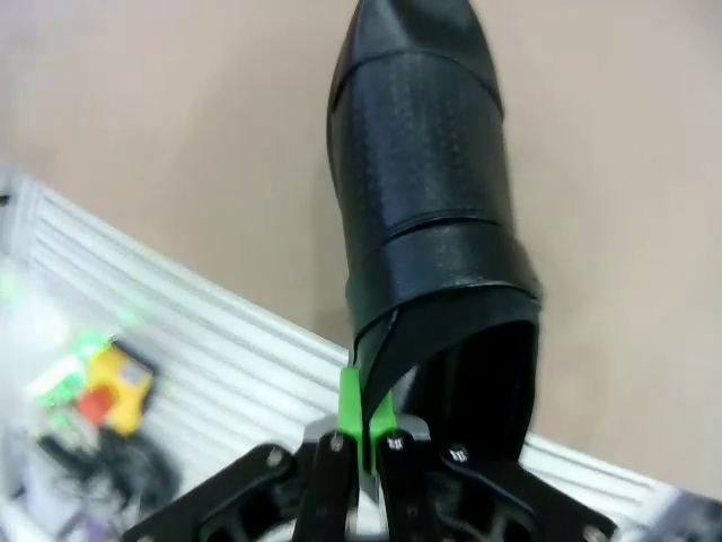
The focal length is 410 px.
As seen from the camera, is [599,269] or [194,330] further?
[194,330]

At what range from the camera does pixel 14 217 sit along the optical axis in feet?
1.41

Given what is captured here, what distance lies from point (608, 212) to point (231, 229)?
0.24 m

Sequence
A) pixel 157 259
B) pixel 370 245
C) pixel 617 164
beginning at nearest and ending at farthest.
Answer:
1. pixel 370 245
2. pixel 617 164
3. pixel 157 259

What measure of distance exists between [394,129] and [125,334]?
0.46m

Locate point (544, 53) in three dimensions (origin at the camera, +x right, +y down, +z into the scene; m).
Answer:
(0.113, -0.138, 0.208)

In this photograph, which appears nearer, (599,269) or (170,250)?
(599,269)

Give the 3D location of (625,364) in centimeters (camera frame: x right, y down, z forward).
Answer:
(19.3, 6.3, 25.1)

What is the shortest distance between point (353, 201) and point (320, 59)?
14.2 centimetres

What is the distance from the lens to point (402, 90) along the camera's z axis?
0.13 m

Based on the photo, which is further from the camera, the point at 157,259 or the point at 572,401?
the point at 157,259

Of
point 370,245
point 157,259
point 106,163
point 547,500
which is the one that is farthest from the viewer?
point 157,259

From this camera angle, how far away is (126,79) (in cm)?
23.7

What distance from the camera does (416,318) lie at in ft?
0.35

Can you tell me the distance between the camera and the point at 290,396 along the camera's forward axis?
1.452 ft

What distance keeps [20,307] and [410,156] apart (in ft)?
1.80

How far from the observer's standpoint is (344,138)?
13.9 centimetres

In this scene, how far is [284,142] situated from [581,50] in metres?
0.20

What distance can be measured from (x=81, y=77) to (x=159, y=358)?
13.06 inches

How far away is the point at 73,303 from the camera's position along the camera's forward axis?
449mm

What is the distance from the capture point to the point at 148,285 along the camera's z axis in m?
0.43

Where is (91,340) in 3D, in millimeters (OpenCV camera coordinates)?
(-346, 80, 445)

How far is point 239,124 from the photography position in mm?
239
